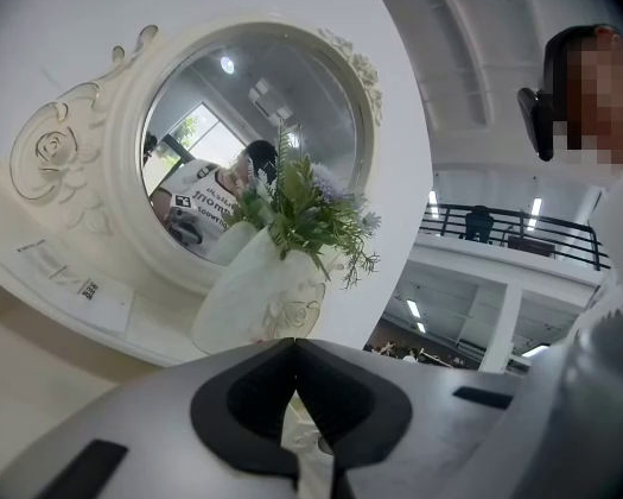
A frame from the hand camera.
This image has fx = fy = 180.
- How far is the surface at (336, 124) to the surface at (392, 113)?
- 31.6 centimeters
- At what distance from the camera does the surface at (392, 113) appear?
- 54.0 centimeters
- Based on this photo, what's the distance between the surface at (341, 380) and the surface at (189, 276)?
- 24.9 centimeters
- What distance separates the surface at (236, 226) from the camera?
- 32.3 centimeters
- The surface at (417, 302) further away than the surface at (336, 124)? Yes or no?
- yes
- I'm trying to figure out if the surface at (341, 380) or the surface at (189, 276) is closer to the camera. Which?
- the surface at (341, 380)
- Now find how far the surface at (442, 345) is from the surface at (236, 226).
- 718.5 centimeters
